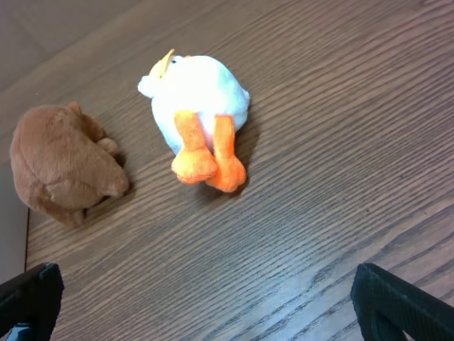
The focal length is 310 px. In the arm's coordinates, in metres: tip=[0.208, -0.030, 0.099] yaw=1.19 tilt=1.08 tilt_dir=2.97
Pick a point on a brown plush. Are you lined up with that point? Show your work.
Brown plush: at (65, 162)
Where the gripper would land, going straight down: (269, 331)
Offset right in the picture ≈ -0.137 m
Offset up in the picture ≈ 0.116 m
Picture right, in the arm's axes = (cos(yaw), sin(yaw)) = (cos(1.19), sin(1.19)) = (0.372, 0.928)
Picture up, in the arm's axes = (-sin(yaw), cos(yaw)) = (-0.928, 0.372)
Move = offset right × picture right + offset up × picture up = -0.137 × (0.372, 0.928) + 0.116 × (-0.928, 0.372) = (-0.159, -0.084) m
New position = tip + move = (0.208, -0.030) + (-0.159, -0.084) = (0.049, -0.114) m
Length of the move = √((-0.159)² + (-0.084)²) = 0.180 m
Lined up (within 0.02 m)? 0.180 ≥ 0.02, so no
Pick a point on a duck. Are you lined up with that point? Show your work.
Duck: at (195, 97)
Where the gripper would land, going straight down: (269, 331)
Offset right in the picture ≈ -0.027 m
Offset up in the picture ≈ 0.148 m
Picture right, in the arm's axes = (cos(yaw), sin(yaw)) = (cos(1.19), sin(1.19)) = (0.372, 0.928)
Picture up, in the arm's axes = (-sin(yaw), cos(yaw)) = (-0.928, 0.372)
Move = offset right × picture right + offset up × picture up = -0.027 × (0.372, 0.928) + 0.148 × (-0.928, 0.372) = (-0.147, 0.030) m
New position = tip + move = (0.208, -0.030) + (-0.147, 0.030) = (0.061, 0.000) m
Length of the move = √((-0.147)² + 0.030²) = 0.150 m
Lined up (within 0.02 m)? 0.150 ≥ 0.02, so no
